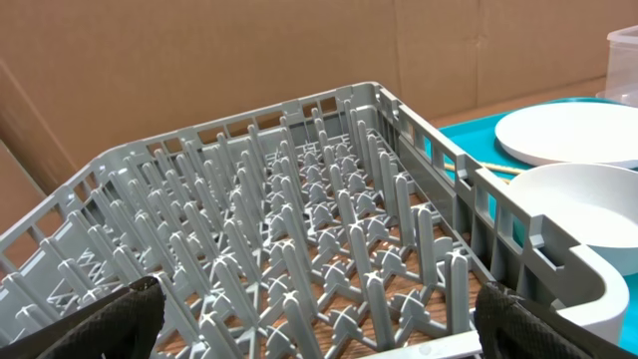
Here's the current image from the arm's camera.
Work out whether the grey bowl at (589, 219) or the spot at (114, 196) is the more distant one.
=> I'd go with the spot at (114, 196).
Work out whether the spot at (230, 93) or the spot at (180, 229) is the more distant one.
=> I'd go with the spot at (230, 93).
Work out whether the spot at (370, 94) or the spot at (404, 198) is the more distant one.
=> I'd go with the spot at (370, 94).
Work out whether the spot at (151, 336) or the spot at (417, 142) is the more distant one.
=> I'd go with the spot at (417, 142).
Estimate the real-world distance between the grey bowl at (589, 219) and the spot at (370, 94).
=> About 35.0 centimeters, straight-line.
